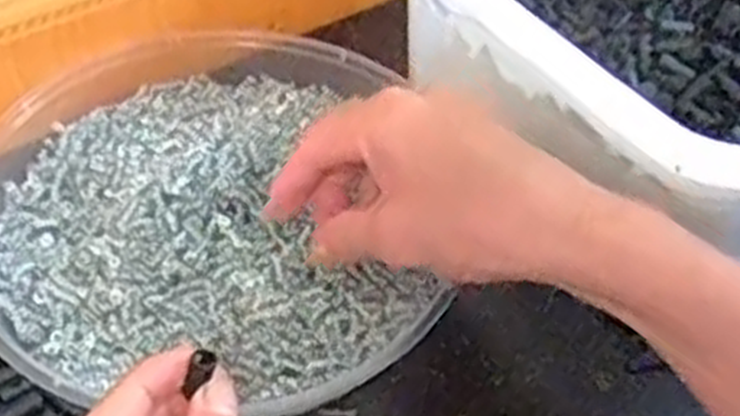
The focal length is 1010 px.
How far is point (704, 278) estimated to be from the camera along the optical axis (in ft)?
1.172

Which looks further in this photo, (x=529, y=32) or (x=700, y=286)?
(x=529, y=32)

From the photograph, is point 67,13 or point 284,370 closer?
point 284,370

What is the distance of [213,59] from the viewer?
0.548 metres

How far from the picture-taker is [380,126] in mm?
399

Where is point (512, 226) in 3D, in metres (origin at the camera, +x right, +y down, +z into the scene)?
(0.053, 0.007, 0.372)

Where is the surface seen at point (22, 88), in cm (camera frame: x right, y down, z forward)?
(-17.6, -6.0, 51.3)

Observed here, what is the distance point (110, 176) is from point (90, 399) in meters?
0.124

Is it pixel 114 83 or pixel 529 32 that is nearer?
pixel 529 32

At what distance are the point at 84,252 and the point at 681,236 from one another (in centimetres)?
25.9

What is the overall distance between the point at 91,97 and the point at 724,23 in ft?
1.071

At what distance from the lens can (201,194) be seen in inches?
18.30

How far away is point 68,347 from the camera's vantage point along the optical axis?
429 mm

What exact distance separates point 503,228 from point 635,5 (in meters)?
0.216

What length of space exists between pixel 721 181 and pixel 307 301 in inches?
7.31

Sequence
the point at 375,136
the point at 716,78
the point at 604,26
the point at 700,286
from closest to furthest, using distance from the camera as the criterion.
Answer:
the point at 700,286, the point at 375,136, the point at 716,78, the point at 604,26

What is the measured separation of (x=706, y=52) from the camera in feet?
1.539

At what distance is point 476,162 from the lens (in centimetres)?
38.3

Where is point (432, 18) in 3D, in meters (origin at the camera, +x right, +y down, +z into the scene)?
(0.032, -0.095, 0.502)

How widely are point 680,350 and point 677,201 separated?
0.071 meters

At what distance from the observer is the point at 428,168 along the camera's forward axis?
1.272 ft

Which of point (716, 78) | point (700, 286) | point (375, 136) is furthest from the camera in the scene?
point (716, 78)

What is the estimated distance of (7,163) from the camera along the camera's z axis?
1.673 ft
